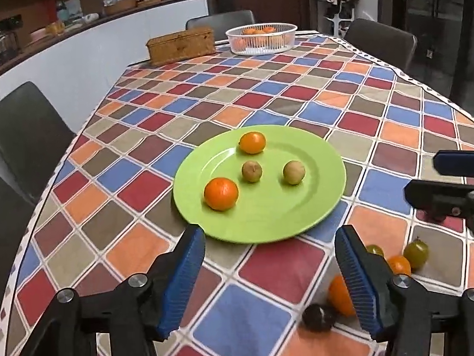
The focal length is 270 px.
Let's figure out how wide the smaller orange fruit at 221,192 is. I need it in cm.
about 3.8 cm
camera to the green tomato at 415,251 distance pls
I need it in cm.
about 22.0 cm
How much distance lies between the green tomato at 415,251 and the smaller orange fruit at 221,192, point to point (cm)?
about 21.4 cm
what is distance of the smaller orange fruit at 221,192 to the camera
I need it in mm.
about 290 mm
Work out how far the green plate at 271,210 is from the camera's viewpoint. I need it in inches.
about 11.9 in
